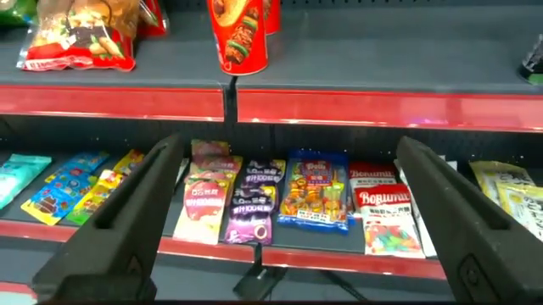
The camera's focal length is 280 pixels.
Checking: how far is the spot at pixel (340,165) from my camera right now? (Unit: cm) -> 73.0 centimeters
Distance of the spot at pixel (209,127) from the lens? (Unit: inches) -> 31.0 inches
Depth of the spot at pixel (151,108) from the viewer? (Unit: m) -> 0.343 meters
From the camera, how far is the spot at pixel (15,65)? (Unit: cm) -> 40.4 centimeters
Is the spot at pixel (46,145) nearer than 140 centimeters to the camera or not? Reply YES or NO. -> YES
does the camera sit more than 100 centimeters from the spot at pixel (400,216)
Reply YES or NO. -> NO
